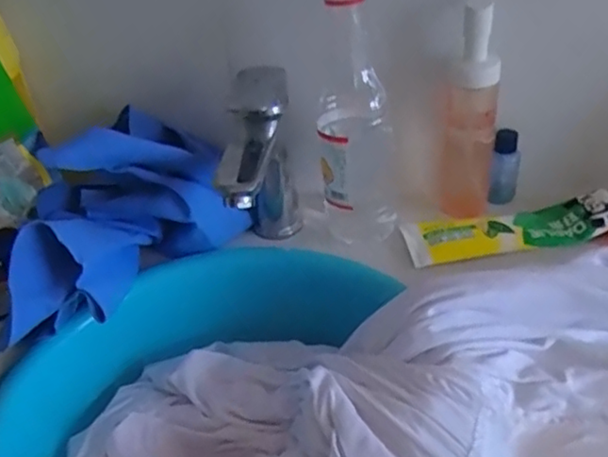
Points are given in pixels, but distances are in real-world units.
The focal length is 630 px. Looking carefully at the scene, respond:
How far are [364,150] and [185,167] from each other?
0.167m

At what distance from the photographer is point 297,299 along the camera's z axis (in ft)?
1.937

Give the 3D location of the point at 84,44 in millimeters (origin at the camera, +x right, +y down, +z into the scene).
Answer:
(-302, -253, 850)

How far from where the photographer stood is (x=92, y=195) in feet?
1.811

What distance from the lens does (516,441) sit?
15.55 inches

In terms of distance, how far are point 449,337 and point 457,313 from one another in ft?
0.066

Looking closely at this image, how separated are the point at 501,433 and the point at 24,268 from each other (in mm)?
357

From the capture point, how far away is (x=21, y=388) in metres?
0.474

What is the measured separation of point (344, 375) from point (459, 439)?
91 millimetres

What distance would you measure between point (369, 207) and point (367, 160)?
1.94 inches

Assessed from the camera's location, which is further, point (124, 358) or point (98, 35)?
point (98, 35)

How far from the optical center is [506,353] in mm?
444

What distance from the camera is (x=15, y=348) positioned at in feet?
1.556

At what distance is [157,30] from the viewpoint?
0.921 meters

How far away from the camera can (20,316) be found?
469mm

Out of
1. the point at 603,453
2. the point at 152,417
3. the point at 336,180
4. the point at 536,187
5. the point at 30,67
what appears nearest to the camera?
the point at 603,453

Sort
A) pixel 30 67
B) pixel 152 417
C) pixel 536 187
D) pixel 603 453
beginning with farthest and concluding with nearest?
pixel 30 67
pixel 536 187
pixel 152 417
pixel 603 453

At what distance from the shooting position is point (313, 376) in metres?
0.440

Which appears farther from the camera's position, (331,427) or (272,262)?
(272,262)

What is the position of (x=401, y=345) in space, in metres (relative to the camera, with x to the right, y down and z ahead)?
(0.070, 0.084, 0.454)

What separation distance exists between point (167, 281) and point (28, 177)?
6.20 inches

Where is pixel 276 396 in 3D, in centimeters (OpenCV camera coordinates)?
(-2.1, 13.0, 48.6)

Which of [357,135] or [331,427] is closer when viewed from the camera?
[331,427]
